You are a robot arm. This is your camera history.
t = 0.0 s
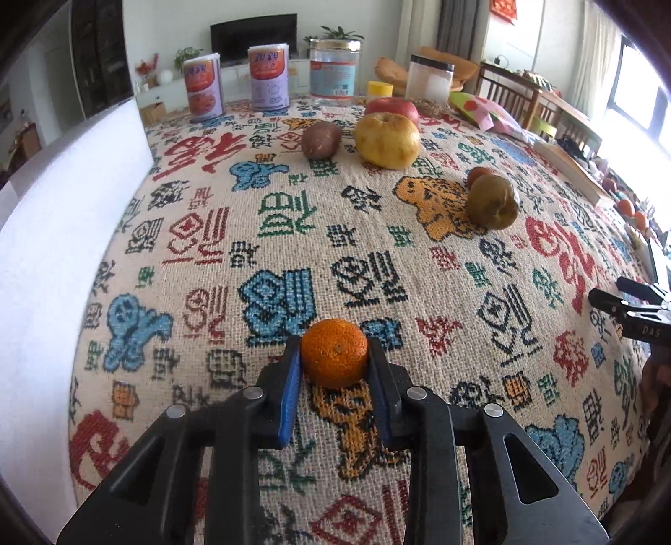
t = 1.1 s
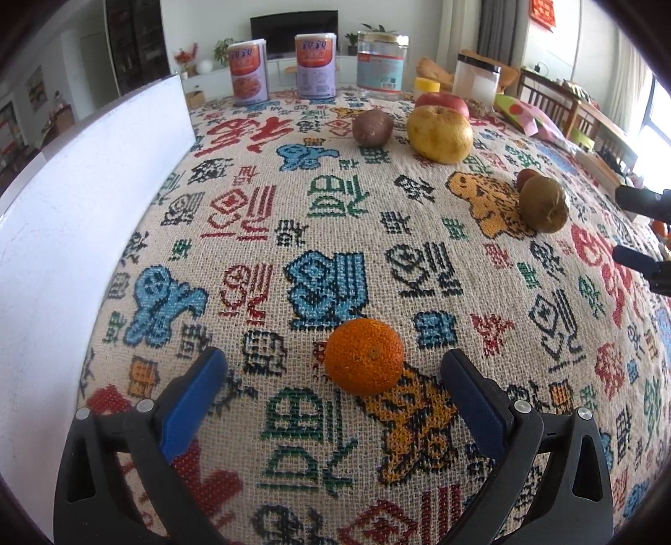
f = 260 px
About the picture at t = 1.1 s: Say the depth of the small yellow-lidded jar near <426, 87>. around 0.329m
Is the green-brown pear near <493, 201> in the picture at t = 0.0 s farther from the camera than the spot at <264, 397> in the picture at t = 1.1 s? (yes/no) yes
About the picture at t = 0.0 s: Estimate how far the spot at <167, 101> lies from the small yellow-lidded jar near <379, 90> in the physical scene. around 2.712m
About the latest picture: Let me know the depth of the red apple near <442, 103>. around 0.217m
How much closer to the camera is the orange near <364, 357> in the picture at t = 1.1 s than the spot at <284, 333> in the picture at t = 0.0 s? 0.042m
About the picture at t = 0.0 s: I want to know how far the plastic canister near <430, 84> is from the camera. around 0.345m
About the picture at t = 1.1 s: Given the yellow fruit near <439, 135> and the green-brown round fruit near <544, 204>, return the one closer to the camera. the green-brown round fruit
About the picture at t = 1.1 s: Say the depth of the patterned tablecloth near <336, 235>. around 0.156m
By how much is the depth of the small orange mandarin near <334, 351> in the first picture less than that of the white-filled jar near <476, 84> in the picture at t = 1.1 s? 0.206m
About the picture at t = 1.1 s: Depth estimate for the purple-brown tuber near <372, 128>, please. around 0.199m
